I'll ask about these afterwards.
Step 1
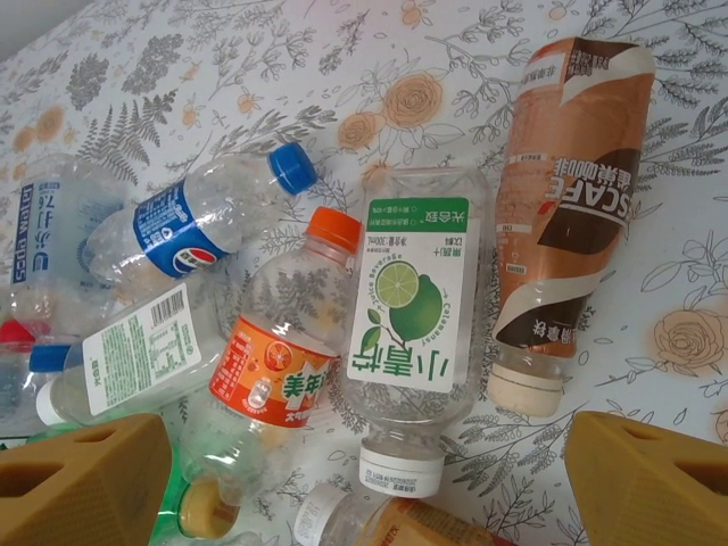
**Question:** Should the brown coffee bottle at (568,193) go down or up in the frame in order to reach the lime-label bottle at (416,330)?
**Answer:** down

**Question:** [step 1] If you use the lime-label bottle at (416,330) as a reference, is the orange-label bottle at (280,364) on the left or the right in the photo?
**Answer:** left

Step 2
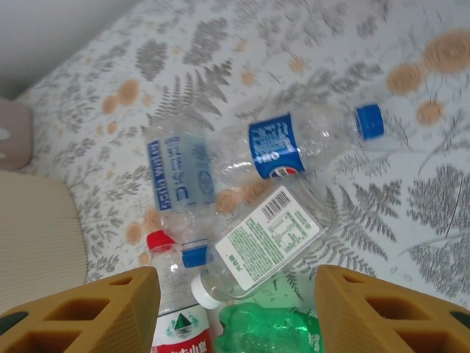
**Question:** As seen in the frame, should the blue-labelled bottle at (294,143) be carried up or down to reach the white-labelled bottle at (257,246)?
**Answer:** down

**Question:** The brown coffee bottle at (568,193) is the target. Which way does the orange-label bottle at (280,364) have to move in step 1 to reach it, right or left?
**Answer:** right

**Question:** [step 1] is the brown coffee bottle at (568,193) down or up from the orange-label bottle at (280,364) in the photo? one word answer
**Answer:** up

